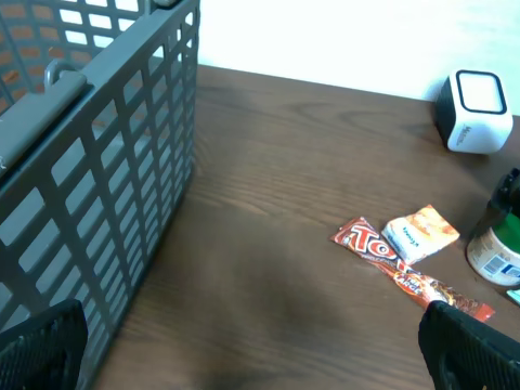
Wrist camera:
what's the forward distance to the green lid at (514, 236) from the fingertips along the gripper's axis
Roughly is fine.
Roughly 9 inches

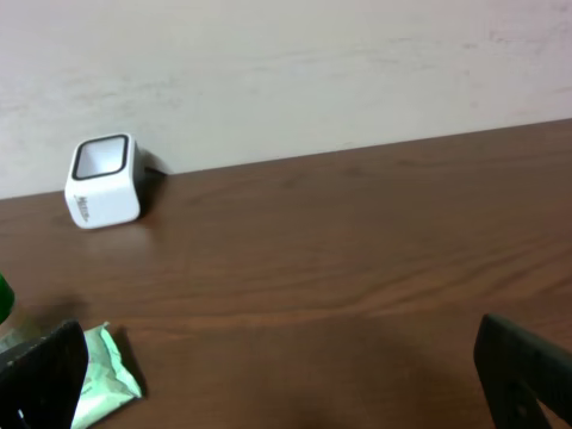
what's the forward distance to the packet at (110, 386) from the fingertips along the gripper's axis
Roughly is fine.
Roughly 5 inches

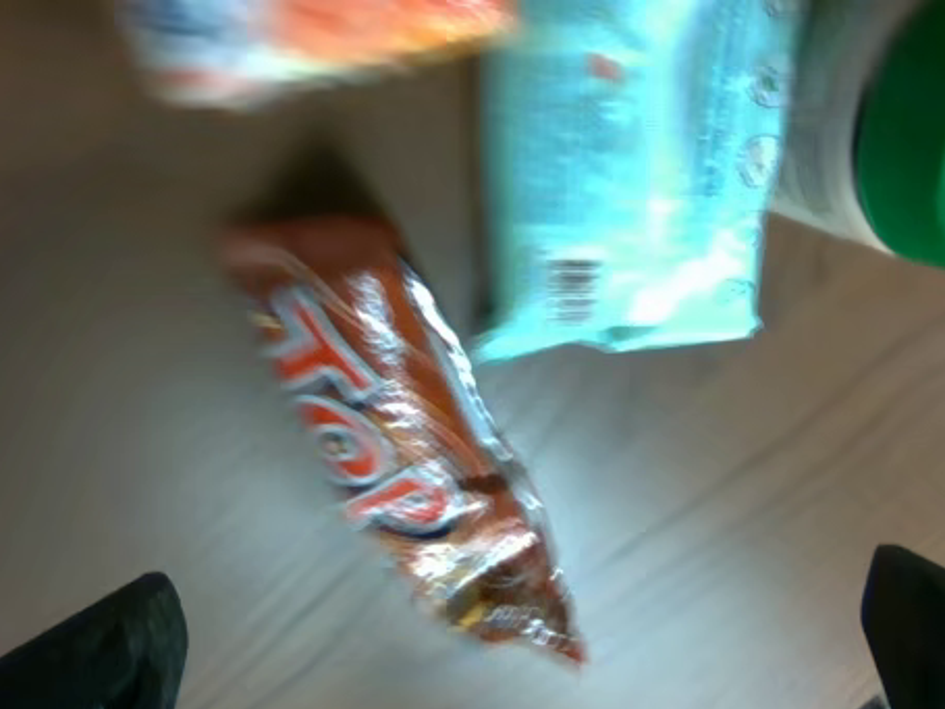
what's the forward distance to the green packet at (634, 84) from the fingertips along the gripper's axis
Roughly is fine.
Roughly 4 inches

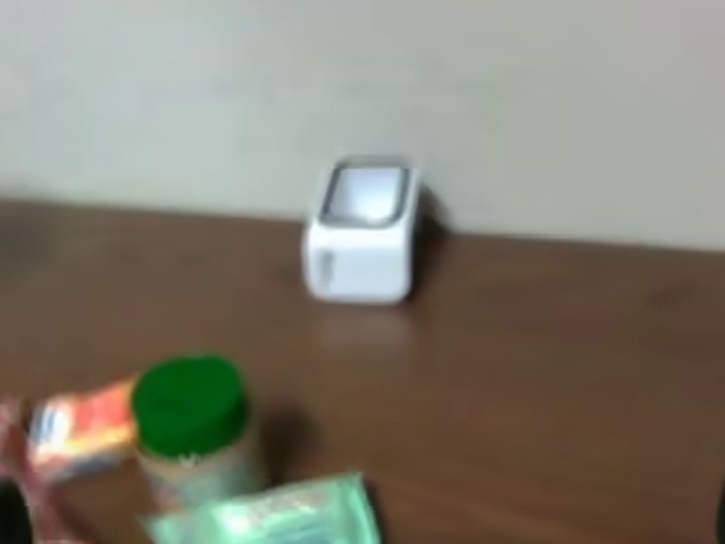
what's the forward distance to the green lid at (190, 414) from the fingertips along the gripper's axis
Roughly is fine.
Roughly 8 inches

